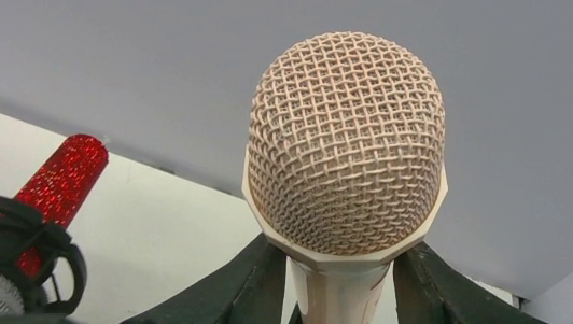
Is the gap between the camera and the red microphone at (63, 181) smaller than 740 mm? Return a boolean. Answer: True
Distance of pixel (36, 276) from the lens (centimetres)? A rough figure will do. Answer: Approximately 27 cm.
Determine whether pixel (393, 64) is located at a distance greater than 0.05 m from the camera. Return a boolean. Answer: True
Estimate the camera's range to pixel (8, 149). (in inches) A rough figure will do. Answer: Approximately 26 in.
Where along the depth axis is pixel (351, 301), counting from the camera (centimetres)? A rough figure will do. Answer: Approximately 13 cm.
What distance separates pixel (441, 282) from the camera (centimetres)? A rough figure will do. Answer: Approximately 9 cm.
